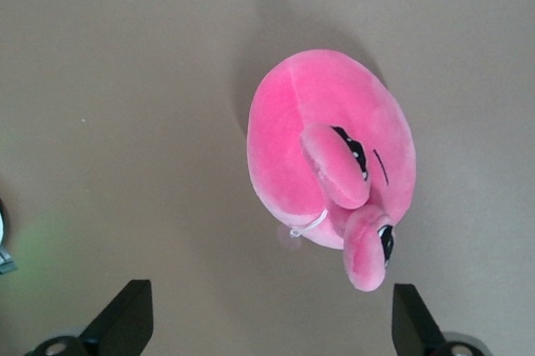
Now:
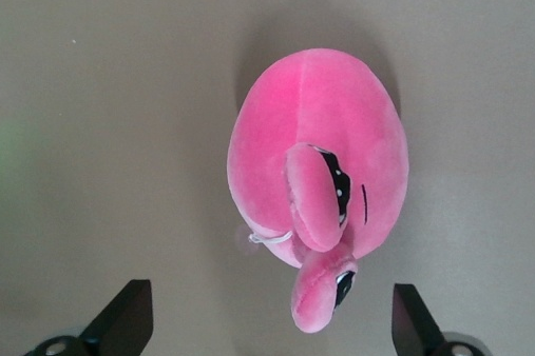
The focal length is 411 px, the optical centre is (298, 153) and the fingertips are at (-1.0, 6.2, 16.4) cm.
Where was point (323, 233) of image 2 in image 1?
[352, 188]
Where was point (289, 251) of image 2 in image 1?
[329, 229]
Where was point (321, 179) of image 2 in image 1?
[336, 144]
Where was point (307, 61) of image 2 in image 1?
[293, 64]
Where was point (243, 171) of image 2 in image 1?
[267, 173]
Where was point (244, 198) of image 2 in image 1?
[275, 197]
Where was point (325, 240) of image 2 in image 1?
[357, 195]
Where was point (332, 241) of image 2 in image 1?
[363, 195]
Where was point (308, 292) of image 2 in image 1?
[357, 250]
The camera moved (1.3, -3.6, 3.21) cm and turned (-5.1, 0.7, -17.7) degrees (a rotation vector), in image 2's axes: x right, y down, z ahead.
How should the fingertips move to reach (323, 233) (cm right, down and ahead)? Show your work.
Match in image 1: (352, 188)
Lens distortion: small
Without the rotation = (352, 188) rotated by (5.1, -0.7, 17.7) degrees = (339, 166)
Parallax in y = 166 − 233 = -67 px
Pixels from centre = 166 − 153 = 13 px
Depth = (focal length × move down − pixels from centre × move ahead) / parallax = (411 × (-3.6) − 13 × 3.21) / (-67) = (-1479.6 − 41.73) / (-67) = -1521.33 / (-67) = 22.7 cm
Right of the camera = (x − centre x) × depth / focal length = (323 − 298) × 22.7 / 411 = 1.4 cm
Down from the camera = (y − centre y) × depth / focal length = (233 − 153) × 22.7 / 411 = 4.4 cm
Offset = (right, down, depth) − fingertips = (1.4, 4.4, 22.7) − (-1.0, 6.2, 16.4) = (2.4, -1.8, 6.3) cm
Between the fingers? no
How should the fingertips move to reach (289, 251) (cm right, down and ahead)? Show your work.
Match in image 1: (329, 229)
Lens distortion: small
Without the rotation = (329, 229) rotated by (5.1, -0.7, 17.7) degrees = (305, 197)
Parallax in y = 197 − 251 = -54 px
Pixels from centre = 197 − 153 = 44 px
Depth = (focal length × move down − pixels from centre × move ahead) / parallax = (411 × (-3.6) − 44 × 3.21) / (-54) = (-1479.6 − 141.24) / (-54) = -1620.84 / (-54) = 30.0 cm
Right of the camera = (x − centre x) × depth / focal length = (289 − 298) × 30.0 / 411 = -0.7 cm
Down from the camera = (y − centre y) × depth / focal length = (251 − 153) × 30.0 / 411 = 7.2 cm
Offset = (right, down, depth) − fingertips = (-0.7, 7.2, 30.0) − (-1.0, 6.2, 16.4) = (0.3, 1.0, 13.6) cm
Between the fingers? no
